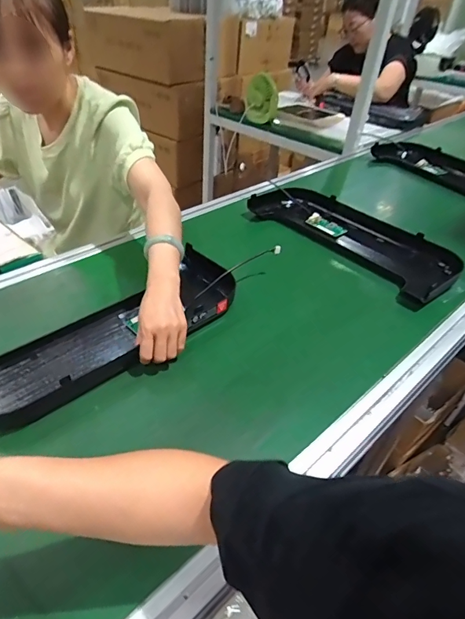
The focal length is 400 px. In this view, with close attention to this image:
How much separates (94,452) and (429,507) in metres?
0.454

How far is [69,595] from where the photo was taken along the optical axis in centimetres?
37.9

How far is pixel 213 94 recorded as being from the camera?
6.351 ft

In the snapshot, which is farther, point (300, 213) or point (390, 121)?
point (390, 121)

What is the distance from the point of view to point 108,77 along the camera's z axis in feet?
7.107

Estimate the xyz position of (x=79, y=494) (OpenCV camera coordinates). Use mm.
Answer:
(-121, 147, 300)

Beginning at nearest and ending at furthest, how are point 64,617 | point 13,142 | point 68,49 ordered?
point 64,617 < point 68,49 < point 13,142

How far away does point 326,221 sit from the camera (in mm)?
1032

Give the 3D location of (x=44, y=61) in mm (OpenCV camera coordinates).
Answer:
(-346, -454, 756)

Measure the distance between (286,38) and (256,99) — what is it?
39.65 inches

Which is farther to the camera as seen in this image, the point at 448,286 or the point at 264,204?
the point at 264,204

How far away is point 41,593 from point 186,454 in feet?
0.700

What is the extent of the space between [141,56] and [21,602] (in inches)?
87.43

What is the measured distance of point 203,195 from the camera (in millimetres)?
2224

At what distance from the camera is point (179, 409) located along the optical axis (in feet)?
1.973

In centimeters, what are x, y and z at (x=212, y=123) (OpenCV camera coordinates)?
(-9.7, -87.1, 196.6)

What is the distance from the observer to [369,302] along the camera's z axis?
87.2cm

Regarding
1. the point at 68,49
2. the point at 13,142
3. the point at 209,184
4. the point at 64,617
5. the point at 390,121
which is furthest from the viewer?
the point at 209,184

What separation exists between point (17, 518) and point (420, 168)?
150.2cm

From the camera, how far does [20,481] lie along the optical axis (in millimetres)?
291

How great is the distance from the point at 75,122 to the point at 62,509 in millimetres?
836

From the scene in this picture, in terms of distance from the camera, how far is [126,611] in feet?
1.194

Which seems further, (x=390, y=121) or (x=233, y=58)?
(x=233, y=58)
